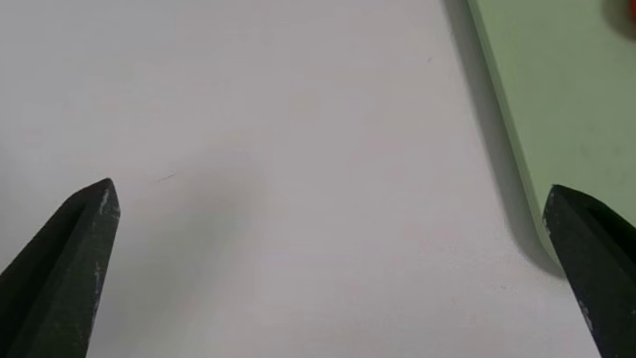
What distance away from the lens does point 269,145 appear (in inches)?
9.68

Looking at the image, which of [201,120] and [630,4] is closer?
[201,120]

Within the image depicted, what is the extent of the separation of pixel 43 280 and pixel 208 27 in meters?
0.18

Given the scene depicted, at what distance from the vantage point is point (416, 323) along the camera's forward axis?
239 mm

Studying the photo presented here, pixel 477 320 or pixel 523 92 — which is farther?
pixel 523 92

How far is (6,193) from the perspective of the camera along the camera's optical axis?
8.97 inches

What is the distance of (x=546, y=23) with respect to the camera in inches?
10.72

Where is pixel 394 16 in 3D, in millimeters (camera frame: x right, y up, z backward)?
(34, 72, -265)

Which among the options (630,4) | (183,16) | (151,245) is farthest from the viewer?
(630,4)

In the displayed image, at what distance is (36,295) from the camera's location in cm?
8.2

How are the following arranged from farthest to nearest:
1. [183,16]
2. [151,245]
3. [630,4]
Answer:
[630,4], [183,16], [151,245]

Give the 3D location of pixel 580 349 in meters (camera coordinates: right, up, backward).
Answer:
(0.112, -0.073, -0.246)

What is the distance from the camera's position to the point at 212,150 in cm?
24.2

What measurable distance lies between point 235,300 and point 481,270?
105mm

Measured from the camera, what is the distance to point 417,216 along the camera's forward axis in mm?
248

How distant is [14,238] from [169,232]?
0.06m

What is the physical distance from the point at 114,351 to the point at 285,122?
11.8cm

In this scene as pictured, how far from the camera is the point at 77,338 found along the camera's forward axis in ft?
0.30

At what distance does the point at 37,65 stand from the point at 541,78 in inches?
8.67

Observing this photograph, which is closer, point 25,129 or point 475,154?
point 25,129

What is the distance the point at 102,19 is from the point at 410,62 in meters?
0.14

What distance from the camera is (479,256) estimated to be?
24.9 centimetres

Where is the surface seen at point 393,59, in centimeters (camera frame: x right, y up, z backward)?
(3.3, 5.2, -26.1)
